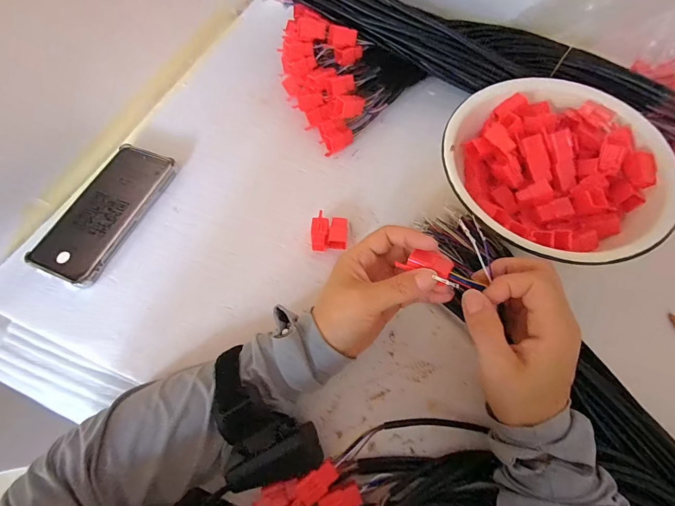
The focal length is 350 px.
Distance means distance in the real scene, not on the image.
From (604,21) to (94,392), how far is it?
0.696 m

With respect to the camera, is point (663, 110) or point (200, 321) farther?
point (663, 110)

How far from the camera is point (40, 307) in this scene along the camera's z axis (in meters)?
0.334

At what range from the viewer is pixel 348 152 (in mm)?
418

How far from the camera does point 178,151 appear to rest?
41.1 cm

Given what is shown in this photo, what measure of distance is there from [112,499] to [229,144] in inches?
13.91

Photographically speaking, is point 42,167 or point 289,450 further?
point 42,167

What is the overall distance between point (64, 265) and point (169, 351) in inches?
5.80

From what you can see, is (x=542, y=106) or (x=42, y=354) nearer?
(x=42, y=354)

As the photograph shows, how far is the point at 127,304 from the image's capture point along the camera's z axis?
33.5 cm

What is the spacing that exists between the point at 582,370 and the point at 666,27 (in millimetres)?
412

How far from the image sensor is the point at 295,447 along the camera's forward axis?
25.8 centimetres

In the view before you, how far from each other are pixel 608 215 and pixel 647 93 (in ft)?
0.628

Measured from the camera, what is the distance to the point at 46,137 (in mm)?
341

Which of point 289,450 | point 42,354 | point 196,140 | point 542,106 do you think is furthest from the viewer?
point 196,140

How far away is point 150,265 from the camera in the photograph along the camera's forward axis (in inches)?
13.94

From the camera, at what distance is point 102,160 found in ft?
1.369

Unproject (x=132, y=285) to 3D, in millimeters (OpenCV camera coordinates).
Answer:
(-205, 33, 345)

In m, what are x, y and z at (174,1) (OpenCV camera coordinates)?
(-0.203, -0.314, 0.430)

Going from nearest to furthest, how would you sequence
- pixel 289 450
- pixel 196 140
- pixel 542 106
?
1. pixel 289 450
2. pixel 542 106
3. pixel 196 140

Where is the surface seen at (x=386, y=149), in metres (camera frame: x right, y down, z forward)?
(0.059, -0.124, 0.412)

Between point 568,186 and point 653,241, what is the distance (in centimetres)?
8.8

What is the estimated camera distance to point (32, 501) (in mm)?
224
